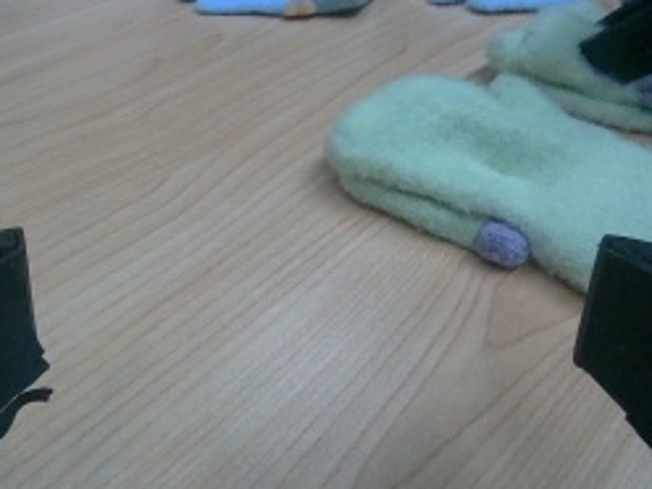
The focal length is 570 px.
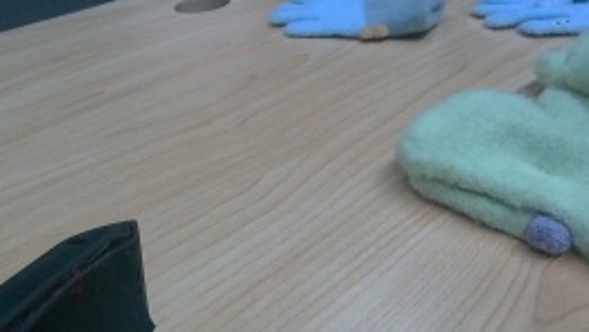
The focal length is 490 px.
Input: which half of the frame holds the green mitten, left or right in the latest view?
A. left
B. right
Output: B
